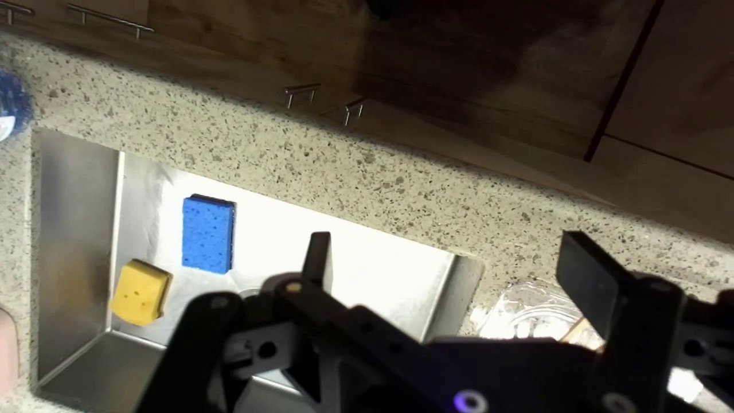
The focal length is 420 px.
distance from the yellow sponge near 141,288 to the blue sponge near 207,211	0.188m
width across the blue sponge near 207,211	0.079m
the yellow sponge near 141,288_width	0.079m
